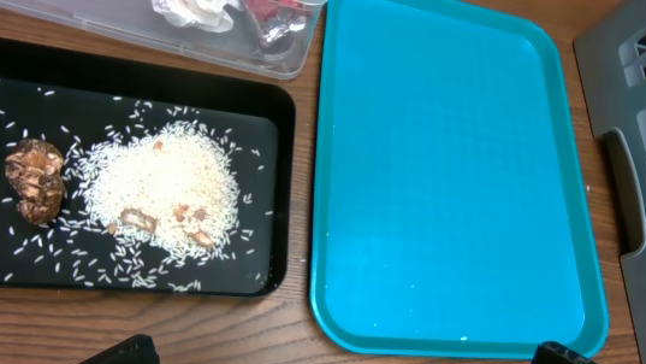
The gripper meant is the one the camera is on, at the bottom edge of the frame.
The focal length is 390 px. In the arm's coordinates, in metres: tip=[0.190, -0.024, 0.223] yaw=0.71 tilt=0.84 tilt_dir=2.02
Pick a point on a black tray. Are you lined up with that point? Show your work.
Black tray: pixel (30, 66)
Where the gripper would land, going straight down: (262, 357)
Gap right in the picture ≈ -0.204 m
Gap up in the picture ≈ 0.216 m
Picture right, in the arm's axes = (cos(yaw), sin(yaw)) = (cos(0.71), sin(0.71)) = (0.758, 0.652)
Picture up, in the arm's axes = (-sin(yaw), cos(yaw)) = (-0.652, 0.758)
Move = gap right * picture right + gap up * picture up = -0.204 * (0.758, 0.652) + 0.216 * (-0.652, 0.758) = (-0.295, 0.031) m
Goal = tip + move = (0.190, -0.024) + (-0.295, 0.031) = (-0.105, 0.007) m
Length of the move = sqrt((-0.295)^2 + 0.031^2) = 0.297 m
Lined up (within 0.02 m)? 0.297 >= 0.02, so no
